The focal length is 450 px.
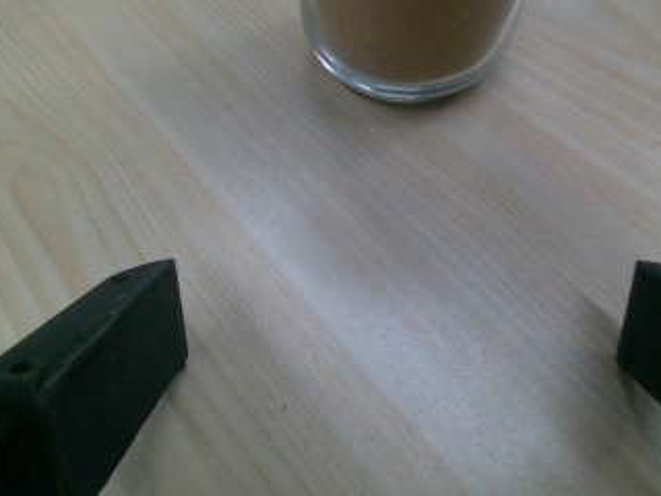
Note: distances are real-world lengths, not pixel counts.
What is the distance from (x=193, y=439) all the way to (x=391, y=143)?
2.92 inches

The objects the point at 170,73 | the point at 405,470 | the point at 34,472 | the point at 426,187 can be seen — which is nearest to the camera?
the point at 34,472

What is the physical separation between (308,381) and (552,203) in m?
0.065

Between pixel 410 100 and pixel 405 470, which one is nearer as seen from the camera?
pixel 405 470

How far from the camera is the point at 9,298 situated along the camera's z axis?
0.092 metres

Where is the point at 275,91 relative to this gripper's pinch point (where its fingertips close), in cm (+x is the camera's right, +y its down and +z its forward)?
(-3.0, -4.6, 0.4)

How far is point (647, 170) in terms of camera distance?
10.0 centimetres

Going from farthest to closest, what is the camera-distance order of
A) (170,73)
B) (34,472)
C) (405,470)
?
(170,73) > (405,470) > (34,472)

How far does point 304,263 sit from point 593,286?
5.9 cm

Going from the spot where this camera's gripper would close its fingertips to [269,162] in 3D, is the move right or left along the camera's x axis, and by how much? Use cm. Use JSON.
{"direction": "left", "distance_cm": 3.0}

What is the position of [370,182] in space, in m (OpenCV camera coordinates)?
(0.009, -0.015, 0.101)

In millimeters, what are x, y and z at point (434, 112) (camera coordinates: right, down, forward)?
(26, -34, 110)

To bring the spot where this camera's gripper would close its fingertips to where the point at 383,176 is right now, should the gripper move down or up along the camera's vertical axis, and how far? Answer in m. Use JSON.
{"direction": "up", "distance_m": 0.023}

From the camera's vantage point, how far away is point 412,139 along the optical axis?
0.349 ft

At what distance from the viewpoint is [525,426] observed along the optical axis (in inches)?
2.97

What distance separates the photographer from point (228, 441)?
77 mm

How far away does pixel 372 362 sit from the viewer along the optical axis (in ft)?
0.269

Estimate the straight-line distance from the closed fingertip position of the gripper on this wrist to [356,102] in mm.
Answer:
44

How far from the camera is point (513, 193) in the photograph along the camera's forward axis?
98 millimetres

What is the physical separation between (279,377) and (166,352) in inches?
0.83

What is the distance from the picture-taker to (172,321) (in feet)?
0.233

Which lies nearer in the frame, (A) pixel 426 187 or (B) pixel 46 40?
(A) pixel 426 187

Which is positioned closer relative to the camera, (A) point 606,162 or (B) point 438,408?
(B) point 438,408

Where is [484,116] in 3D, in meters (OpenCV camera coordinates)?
(0.038, -0.033, 0.109)

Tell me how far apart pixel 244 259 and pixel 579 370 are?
68 millimetres

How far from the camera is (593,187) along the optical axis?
0.322 ft

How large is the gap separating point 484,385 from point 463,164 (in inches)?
1.97
